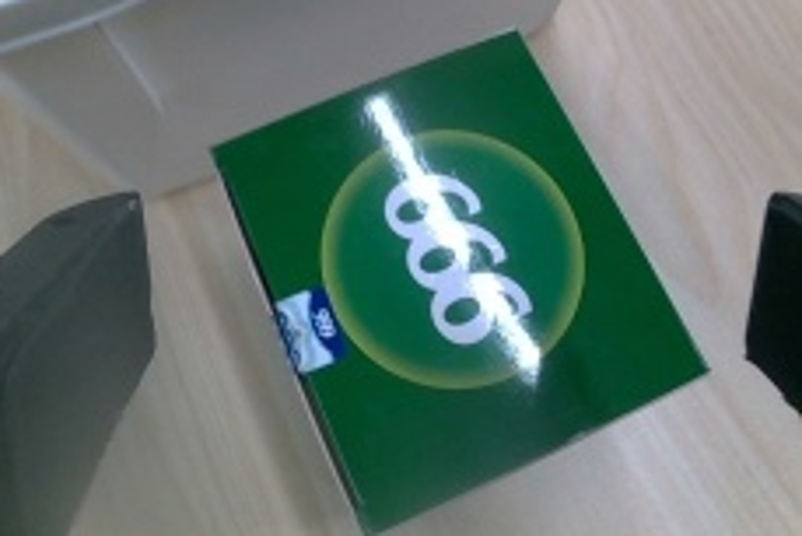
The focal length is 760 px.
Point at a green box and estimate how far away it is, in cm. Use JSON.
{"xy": [481, 327], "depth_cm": 14.9}
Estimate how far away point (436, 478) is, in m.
0.14
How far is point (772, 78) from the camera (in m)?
0.25
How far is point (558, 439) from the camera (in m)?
0.14
